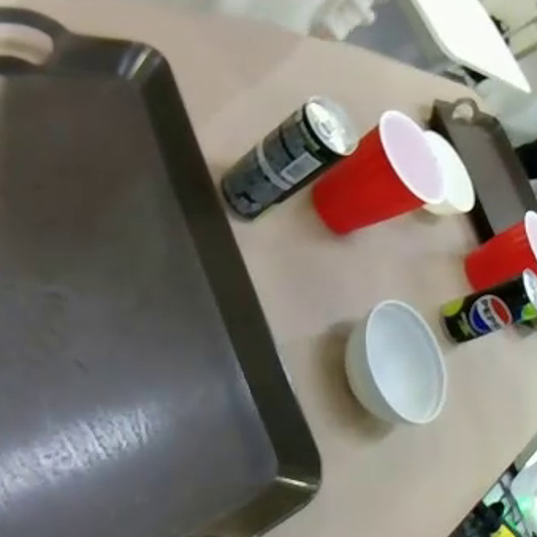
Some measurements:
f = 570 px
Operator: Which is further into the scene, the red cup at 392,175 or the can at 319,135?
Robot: the red cup
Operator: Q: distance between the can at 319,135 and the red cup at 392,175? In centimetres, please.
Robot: 12.6 cm
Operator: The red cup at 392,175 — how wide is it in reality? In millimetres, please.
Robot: 81 mm
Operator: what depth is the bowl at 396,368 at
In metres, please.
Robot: 0.547 m
